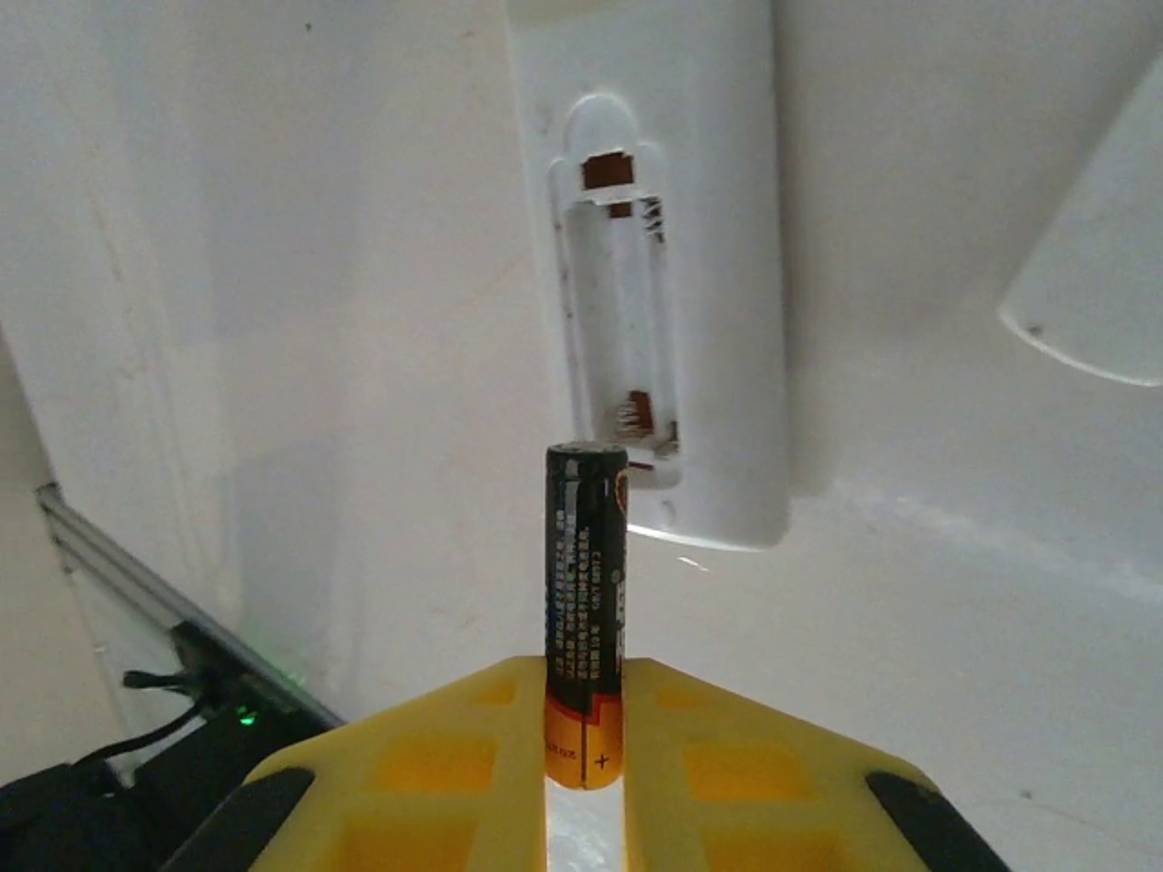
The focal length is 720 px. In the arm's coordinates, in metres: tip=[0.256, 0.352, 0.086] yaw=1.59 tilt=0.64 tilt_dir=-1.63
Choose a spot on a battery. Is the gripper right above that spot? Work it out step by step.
Battery: at (587, 485)
Going straight down, the gripper lands at: (765, 515)
Offset right in the image ≈ -0.002 m
Offset up in the image ≈ 0.030 m
Image right, in the arm's axes = (cos(yaw), sin(yaw)) = (cos(1.59), sin(1.59)) = (-0.019, 1.000)
Image up, in the arm's axes = (-sin(yaw), cos(yaw)) = (-1.000, -0.019)
Move = offset right * image right + offset up * image up = -0.002 * (-0.019, 1.000) + 0.030 * (-1.000, -0.019) = (-0.030, -0.003) m
New position = tip + move = (0.256, 0.352) + (-0.030, -0.003) = (0.226, 0.349) m
Distance to move = sqrt((-0.030)^2 + (-0.003)^2) = 0.030 m
Lined up (within 0.02 m)? 0.030 >= 0.02, so no
